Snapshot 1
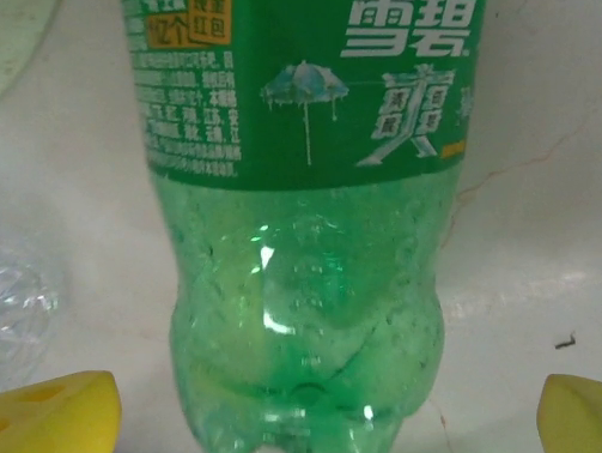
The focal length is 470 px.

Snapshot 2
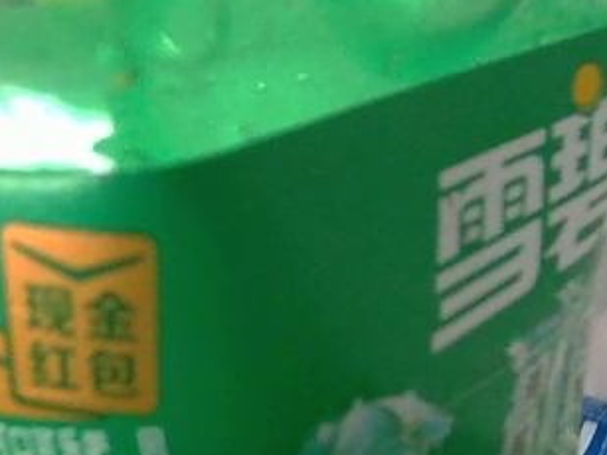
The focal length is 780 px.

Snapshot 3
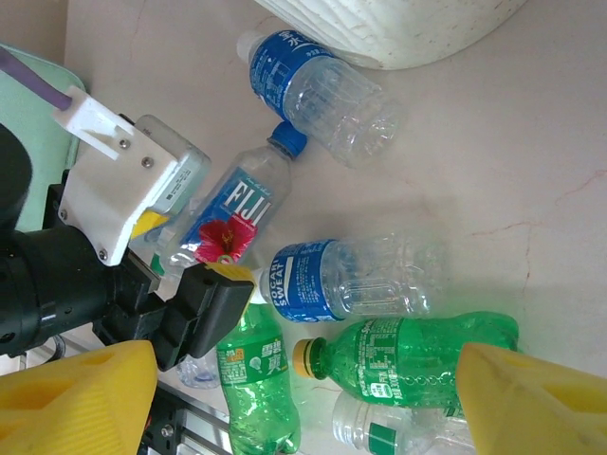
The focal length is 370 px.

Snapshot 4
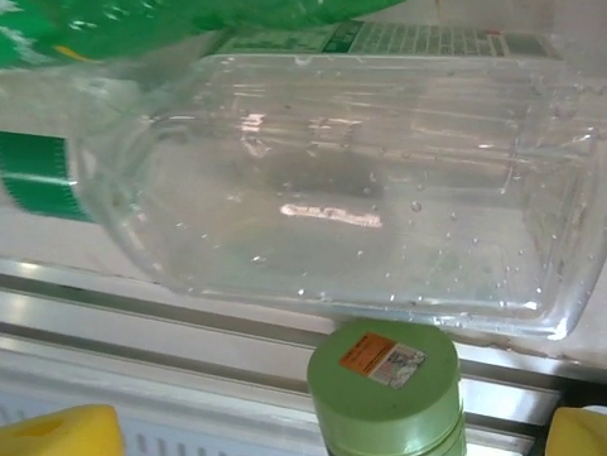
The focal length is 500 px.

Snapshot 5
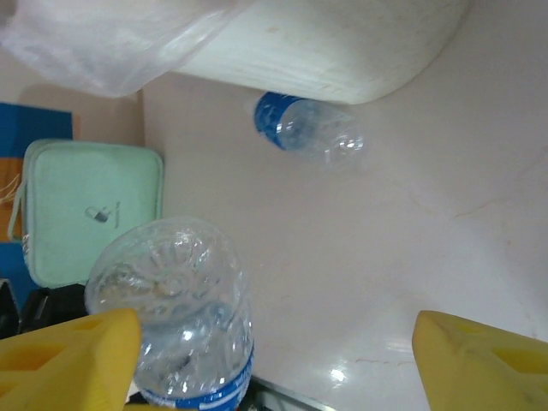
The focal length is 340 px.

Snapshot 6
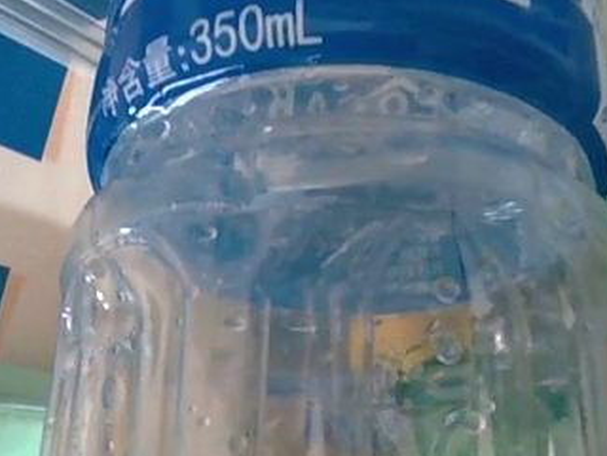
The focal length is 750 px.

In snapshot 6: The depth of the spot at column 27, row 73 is 73.7 cm.
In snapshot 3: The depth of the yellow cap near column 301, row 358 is 29.1 cm.
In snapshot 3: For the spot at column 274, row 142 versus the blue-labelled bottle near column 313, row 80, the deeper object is the spot at column 274, row 142.
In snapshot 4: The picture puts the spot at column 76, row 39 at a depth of 9.4 cm.
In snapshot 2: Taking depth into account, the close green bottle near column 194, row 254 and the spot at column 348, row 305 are 1.1 cm apart.
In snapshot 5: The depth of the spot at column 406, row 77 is 31.0 cm.
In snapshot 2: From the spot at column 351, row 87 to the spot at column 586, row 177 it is 2.4 cm.
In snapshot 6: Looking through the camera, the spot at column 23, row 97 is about 73.4 cm away.
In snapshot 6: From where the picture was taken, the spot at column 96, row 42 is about 76.1 cm away.
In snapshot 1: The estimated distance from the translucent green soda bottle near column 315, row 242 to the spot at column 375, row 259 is 1.3 cm.
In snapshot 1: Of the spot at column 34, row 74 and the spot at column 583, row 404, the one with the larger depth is the spot at column 34, row 74.
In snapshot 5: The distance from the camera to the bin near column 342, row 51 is 23.7 cm.
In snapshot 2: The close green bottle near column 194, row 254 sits 4.5 cm from the camera.
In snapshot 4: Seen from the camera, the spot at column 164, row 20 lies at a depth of 9.3 cm.
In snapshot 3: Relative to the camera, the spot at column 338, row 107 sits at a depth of 25.9 cm.
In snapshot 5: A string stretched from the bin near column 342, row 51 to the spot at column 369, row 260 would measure 21.1 cm.
